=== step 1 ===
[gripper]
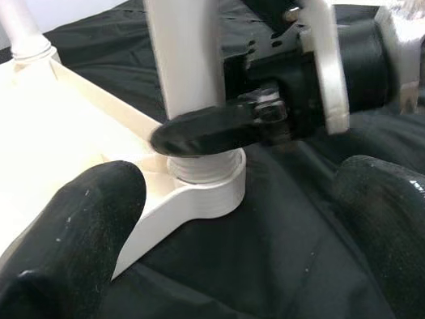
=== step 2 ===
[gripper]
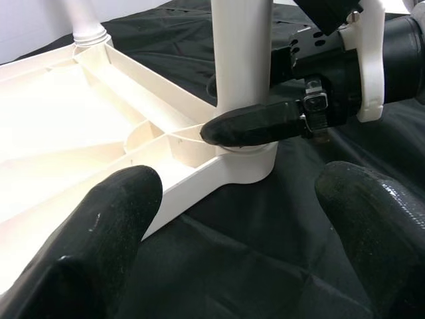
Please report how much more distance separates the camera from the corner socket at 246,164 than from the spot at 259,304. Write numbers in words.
five centimetres
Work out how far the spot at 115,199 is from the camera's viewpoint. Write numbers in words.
seven centimetres
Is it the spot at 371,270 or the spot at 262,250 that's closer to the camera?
the spot at 371,270
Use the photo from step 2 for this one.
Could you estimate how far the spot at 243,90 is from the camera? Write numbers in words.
seventeen centimetres
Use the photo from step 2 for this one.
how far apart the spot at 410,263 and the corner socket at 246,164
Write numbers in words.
fourteen centimetres
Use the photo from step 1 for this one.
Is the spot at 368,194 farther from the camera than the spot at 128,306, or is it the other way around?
the spot at 128,306
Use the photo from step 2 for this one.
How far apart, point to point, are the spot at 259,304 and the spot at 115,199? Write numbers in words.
eleven centimetres
